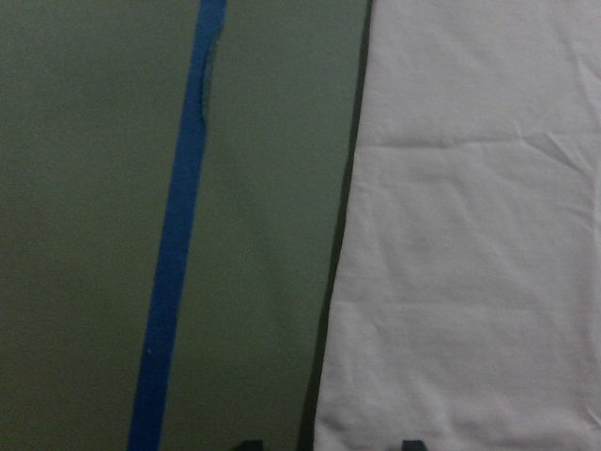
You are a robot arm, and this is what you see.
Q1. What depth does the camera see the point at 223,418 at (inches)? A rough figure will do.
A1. 6 inches.

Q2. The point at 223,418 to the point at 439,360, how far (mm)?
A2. 82 millimetres.

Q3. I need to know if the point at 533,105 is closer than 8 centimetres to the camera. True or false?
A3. False.

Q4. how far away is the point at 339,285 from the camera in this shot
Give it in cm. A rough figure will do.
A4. 16 centimetres.

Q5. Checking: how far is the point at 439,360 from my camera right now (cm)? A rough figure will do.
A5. 17 centimetres.

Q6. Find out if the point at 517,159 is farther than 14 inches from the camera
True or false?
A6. False.

